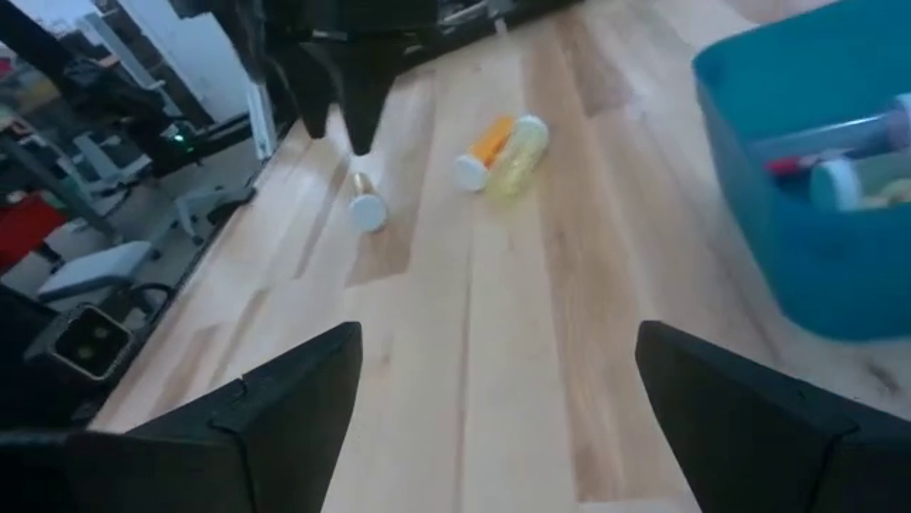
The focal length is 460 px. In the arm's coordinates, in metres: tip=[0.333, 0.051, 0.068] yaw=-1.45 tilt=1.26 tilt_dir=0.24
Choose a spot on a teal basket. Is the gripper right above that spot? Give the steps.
Teal basket: at (812, 71)
Spot straight below the gripper: (575, 491)
Offset right in the picture ≈ 0.145 m
Offset up in the picture ≈ 0.139 m
Picture right, in the arm's axes = (cos(yaw), sin(yaw)) = (cos(-1.45), sin(-1.45)) = (0.121, -0.993)
Picture up, in the arm's axes = (-sin(yaw), cos(yaw)) = (0.993, 0.121)
Move = offset right × picture right + offset up × picture up = 0.145 × (0.121, -0.993) + 0.139 × (0.993, 0.121) = (0.156, -0.127) m
New position = tip + move = (0.333, 0.051) + (0.156, -0.127) = (0.489, -0.076) m
Distance to move = √(0.156² + (-0.127)²) = 0.201 m
Lined up (within 0.02 m)? 0.201 ≥ 0.02, so no
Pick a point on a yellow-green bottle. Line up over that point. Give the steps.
Yellow-green bottle: at (527, 144)
Spot straight below the gripper: (575, 491)
Offset right in the picture ≈ 0.014 m (measured parallel to the ground, though from here the point appears left of the landing spot)
Offset up in the picture ≈ 0.219 m
Picture right, in the arm's axes = (cos(yaw), sin(yaw)) = (cos(-1.45), sin(-1.45)) = (0.121, -0.993)
Picture up, in the arm's axes = (-sin(yaw), cos(yaw)) = (0.993, 0.121)
Move = offset right × picture right + offset up × picture up = 0.014 × (0.121, -0.993) + 0.219 × (0.993, 0.121) = (0.219, 0.013) m
New position = tip + move = (0.333, 0.051) + (0.219, 0.013) = (0.552, 0.064) m
Distance to move = √(0.219² + 0.013²) = 0.219 m
Lined up already (within 0.02 m)? 0.219 ≥ 0.02, so no
